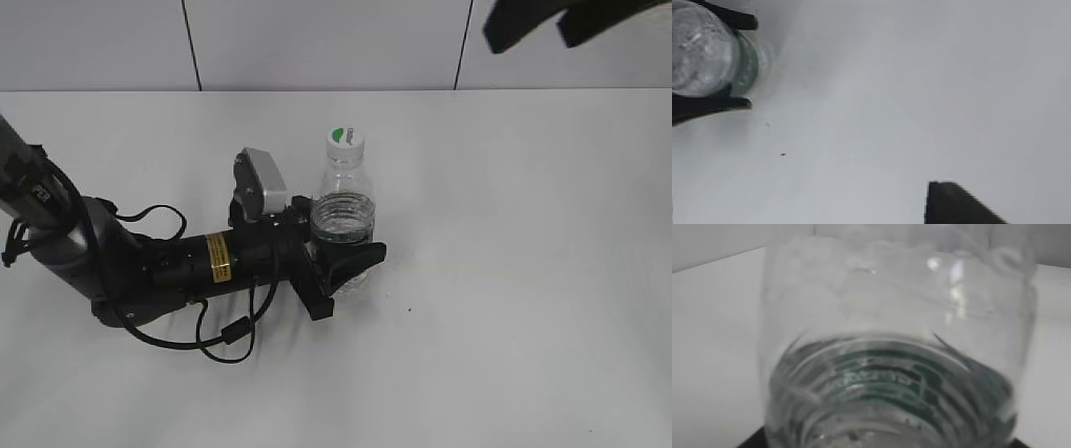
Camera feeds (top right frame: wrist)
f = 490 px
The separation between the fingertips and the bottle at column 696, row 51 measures 200 mm.
